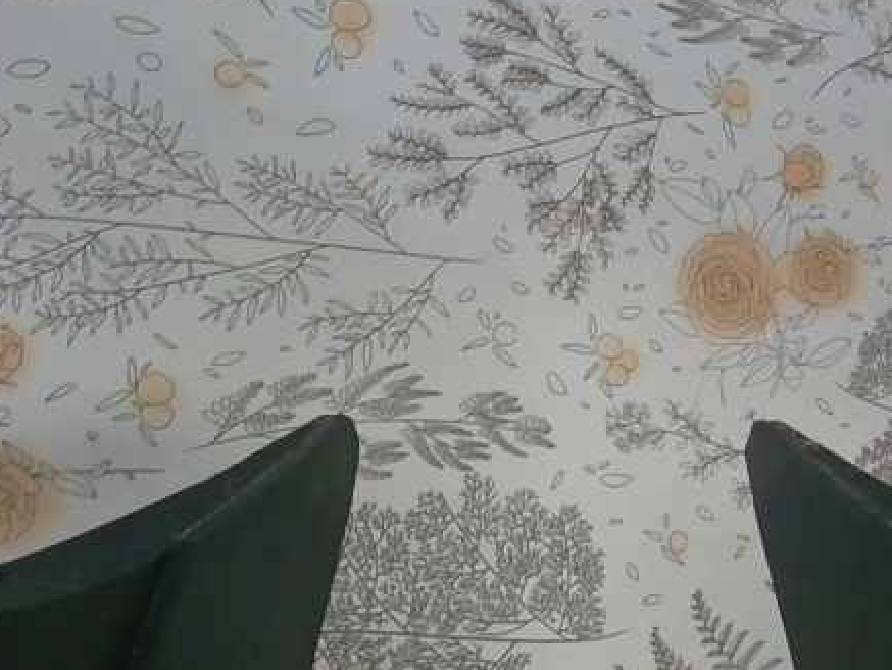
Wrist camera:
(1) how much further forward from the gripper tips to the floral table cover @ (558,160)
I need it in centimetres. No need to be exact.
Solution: 14
